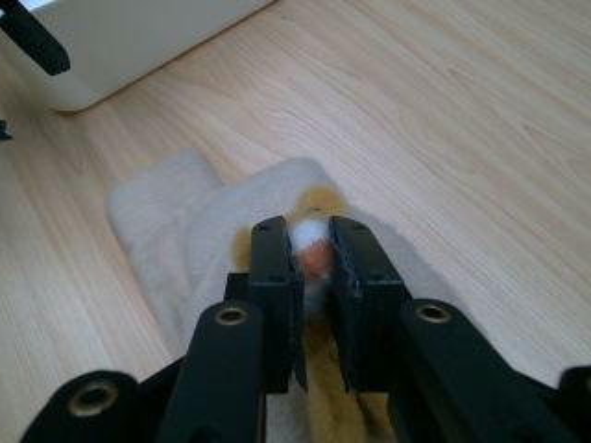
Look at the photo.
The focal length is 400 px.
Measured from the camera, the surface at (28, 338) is 10 inches away.
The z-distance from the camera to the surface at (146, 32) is 12 inches.
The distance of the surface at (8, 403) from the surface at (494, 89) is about 16 inches.
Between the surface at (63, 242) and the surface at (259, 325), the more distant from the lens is the surface at (63, 242).
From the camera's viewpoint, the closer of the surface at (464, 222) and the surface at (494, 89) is the surface at (464, 222).
